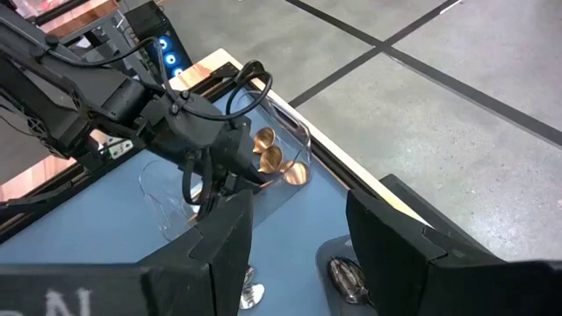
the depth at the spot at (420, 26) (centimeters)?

193.2 cm

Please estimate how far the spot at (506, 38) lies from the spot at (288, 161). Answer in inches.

75.3 in

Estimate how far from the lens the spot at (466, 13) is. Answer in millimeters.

1890 mm

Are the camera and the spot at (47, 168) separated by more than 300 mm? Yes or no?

yes

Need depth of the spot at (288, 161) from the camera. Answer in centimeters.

51.2 cm

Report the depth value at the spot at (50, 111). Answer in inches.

19.7 in

